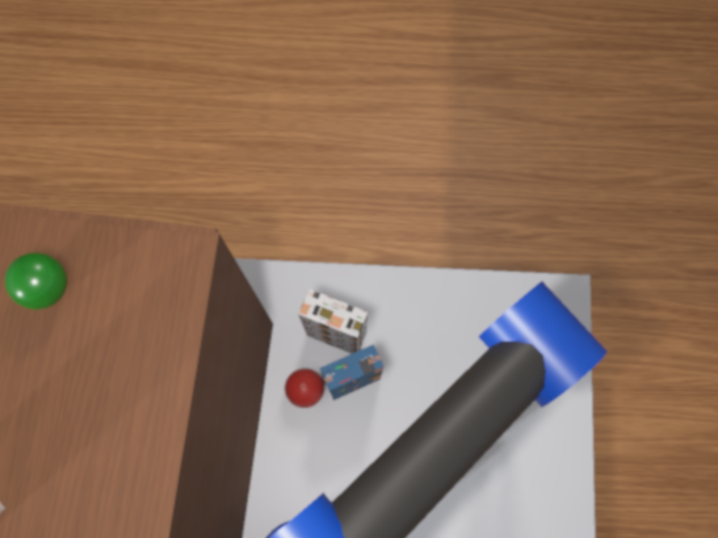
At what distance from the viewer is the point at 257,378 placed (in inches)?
45.43

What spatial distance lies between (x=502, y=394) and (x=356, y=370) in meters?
0.408

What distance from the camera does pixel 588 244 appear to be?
1.982 meters

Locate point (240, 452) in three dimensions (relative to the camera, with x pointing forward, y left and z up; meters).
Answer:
(1.065, 0.173, -0.268)

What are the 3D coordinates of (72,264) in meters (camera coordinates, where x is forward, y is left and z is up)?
(0.769, 0.296, 0.004)

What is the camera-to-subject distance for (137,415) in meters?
0.728

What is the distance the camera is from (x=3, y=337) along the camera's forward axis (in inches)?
29.47

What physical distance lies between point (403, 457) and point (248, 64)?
5.514 feet

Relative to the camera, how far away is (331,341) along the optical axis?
47.65 inches

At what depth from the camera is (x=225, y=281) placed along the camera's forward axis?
0.833 m

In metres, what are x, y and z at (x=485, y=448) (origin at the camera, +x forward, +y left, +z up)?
(0.686, -0.120, -0.170)

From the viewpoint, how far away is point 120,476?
712mm

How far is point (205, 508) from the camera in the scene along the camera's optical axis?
2.805 feet

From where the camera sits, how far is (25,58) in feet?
6.972
